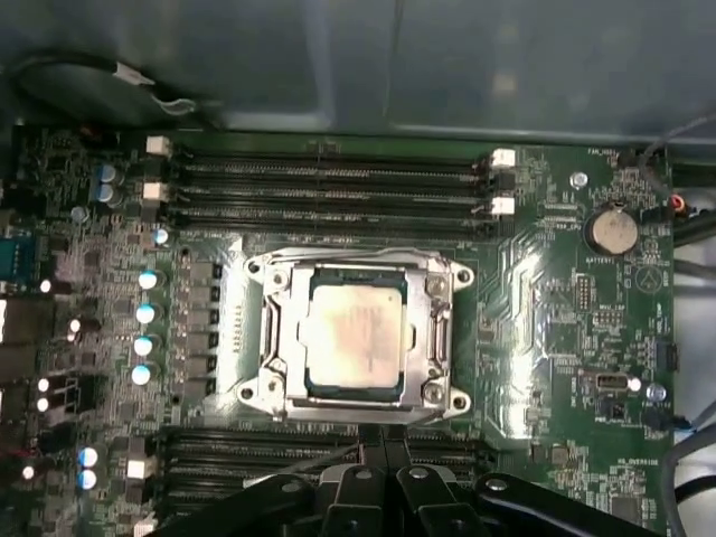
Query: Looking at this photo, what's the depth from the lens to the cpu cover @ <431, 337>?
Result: 19.1 cm
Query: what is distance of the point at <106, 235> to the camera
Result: 20.1 cm
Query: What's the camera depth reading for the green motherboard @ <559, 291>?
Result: 19.9 cm
